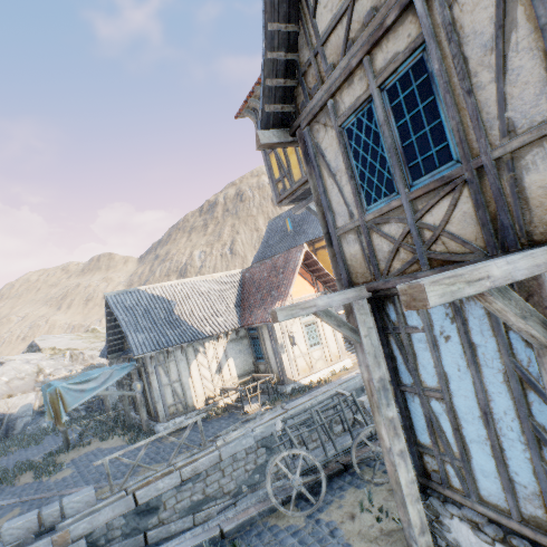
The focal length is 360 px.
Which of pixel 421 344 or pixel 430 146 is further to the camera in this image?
pixel 421 344

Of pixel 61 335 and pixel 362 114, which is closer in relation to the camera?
pixel 362 114

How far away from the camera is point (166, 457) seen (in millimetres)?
11735

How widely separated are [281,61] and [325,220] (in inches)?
104

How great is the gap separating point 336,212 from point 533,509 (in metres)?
4.36

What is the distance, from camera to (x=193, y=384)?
15715 mm

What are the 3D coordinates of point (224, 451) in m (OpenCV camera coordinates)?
(-1.60, 5.78, 11.38)

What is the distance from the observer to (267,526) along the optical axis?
686cm

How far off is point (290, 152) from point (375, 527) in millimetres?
8448

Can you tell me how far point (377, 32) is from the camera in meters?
4.27

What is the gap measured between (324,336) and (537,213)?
1511cm

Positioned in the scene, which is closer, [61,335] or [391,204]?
[391,204]

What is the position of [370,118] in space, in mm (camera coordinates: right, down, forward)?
(1230, -1985, 4715)

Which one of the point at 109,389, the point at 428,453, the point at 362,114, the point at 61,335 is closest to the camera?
the point at 362,114

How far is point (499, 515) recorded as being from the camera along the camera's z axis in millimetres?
4302

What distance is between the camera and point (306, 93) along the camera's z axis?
19.2 ft

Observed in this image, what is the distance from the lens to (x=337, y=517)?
6.67m

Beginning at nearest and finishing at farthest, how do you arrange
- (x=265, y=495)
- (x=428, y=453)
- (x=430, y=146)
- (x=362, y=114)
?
(x=430, y=146) < (x=362, y=114) < (x=428, y=453) < (x=265, y=495)

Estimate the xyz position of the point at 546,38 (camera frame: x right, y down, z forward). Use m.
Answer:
(2.07, -1.78, 2.86)

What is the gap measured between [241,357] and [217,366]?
4.64 feet

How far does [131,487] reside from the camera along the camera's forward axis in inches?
382

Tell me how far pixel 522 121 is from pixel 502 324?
1.98 metres

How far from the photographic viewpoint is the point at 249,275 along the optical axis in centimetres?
1983
